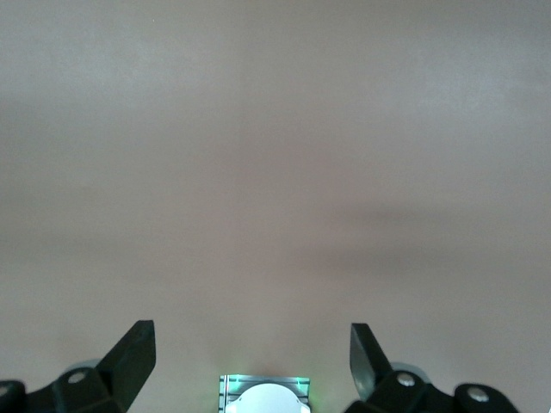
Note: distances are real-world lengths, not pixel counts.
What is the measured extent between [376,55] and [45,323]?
0.81 meters

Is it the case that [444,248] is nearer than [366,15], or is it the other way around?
[366,15]

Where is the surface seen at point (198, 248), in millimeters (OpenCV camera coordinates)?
(-152, 78, 640)

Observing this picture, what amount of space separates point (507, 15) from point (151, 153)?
25.56 inches

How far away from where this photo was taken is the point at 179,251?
640mm

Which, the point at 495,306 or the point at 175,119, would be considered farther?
the point at 495,306

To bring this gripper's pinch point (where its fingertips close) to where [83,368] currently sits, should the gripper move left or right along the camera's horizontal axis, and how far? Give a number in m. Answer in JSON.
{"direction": "left", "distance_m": 0.054}

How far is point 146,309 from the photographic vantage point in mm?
670

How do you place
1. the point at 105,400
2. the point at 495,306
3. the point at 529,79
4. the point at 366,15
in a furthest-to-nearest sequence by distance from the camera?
the point at 495,306
the point at 529,79
the point at 366,15
the point at 105,400

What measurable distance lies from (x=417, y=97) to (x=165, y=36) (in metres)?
0.44

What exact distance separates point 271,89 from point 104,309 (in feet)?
1.76

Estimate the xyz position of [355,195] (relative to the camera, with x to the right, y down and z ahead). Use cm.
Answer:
(14.6, -2.3, 62.3)

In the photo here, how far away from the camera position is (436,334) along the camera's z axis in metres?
0.71

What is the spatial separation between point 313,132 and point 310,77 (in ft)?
0.30

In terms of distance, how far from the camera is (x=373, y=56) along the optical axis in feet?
1.84

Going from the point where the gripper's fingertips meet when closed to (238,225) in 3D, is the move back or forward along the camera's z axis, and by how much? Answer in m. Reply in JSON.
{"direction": "forward", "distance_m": 0.467}

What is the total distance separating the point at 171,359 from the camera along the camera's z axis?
70.1 cm

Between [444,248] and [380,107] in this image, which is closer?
[380,107]

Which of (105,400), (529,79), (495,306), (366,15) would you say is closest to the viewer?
(105,400)

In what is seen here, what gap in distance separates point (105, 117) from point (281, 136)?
30.6 centimetres

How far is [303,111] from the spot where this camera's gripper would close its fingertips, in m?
0.48

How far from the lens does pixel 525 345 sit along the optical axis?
72.4cm

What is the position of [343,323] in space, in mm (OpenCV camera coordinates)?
(138, 243, 694)

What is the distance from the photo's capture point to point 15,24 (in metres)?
0.53

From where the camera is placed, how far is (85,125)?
0.57m

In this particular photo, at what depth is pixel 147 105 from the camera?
0.57m

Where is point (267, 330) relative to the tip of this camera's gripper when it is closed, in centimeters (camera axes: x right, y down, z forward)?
(-1.1, 19.6, 52.8)
